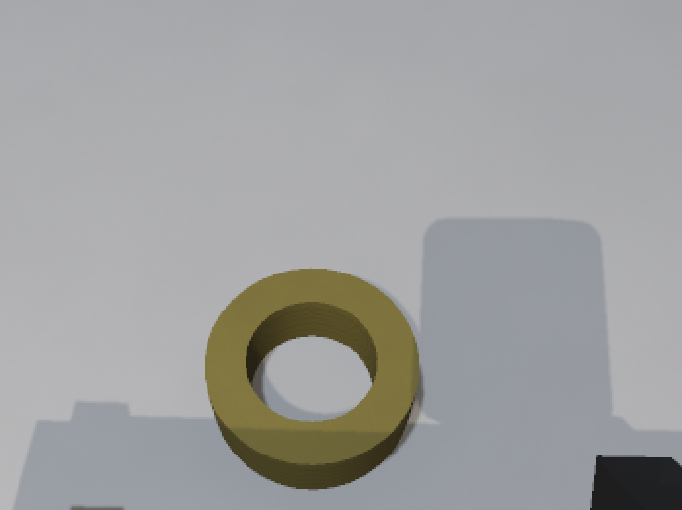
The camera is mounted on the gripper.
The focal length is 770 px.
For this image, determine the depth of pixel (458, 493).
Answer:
roughly 18.8 cm
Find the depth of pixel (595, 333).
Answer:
roughly 21.3 cm
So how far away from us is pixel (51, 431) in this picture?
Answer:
roughly 19.3 cm
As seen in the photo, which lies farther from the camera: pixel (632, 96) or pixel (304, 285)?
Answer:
pixel (632, 96)
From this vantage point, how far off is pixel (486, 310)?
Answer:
roughly 21.6 cm
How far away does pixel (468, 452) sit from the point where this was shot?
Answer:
roughly 19.4 cm
